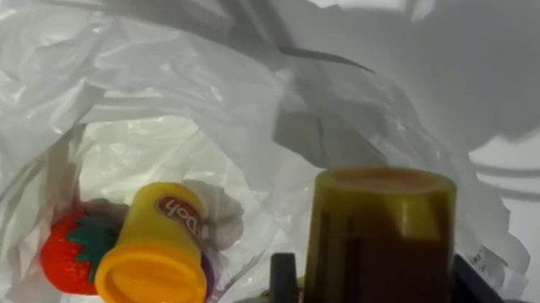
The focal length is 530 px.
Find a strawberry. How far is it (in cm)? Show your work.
Pixel: (84, 233)
Edge pixels: (61, 291), (90, 212)
Span in the image = sqrt((90 - 61)^2 + (291 - 212)^2) = 84 px
True span: about 4.4 cm
Depth = focal length * true span / span in the image = 530 * 4.4 / 84 = 27.8 cm
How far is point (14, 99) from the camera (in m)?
0.179
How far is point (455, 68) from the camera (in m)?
0.228
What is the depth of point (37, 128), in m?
0.199
